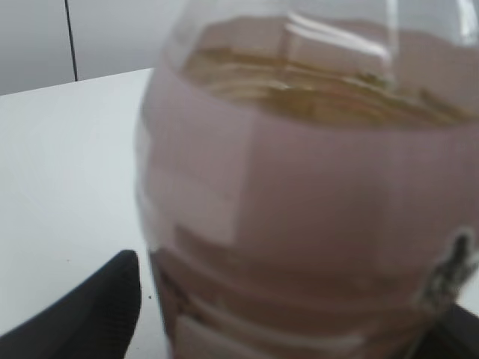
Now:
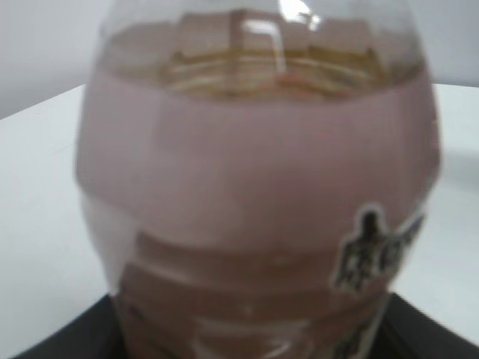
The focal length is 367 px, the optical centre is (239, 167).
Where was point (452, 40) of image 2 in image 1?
out of view
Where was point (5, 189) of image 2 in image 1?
[133, 124]
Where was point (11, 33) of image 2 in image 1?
out of view
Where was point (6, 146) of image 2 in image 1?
[138, 89]
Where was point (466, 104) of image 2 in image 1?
out of view
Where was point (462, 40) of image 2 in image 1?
out of view
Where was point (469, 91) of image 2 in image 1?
out of view
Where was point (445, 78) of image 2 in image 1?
out of view
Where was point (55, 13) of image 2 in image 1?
out of view
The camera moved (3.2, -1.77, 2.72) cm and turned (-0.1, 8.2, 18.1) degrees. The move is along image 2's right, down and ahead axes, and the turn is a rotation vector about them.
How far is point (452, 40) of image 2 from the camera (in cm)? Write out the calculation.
In image 1: out of view, so can't triangulate
Estimated depth ≈ 46.7 cm
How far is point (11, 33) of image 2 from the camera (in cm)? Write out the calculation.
In image 1: out of view, so can't triangulate
Estimated depth ≈ 47.1 cm
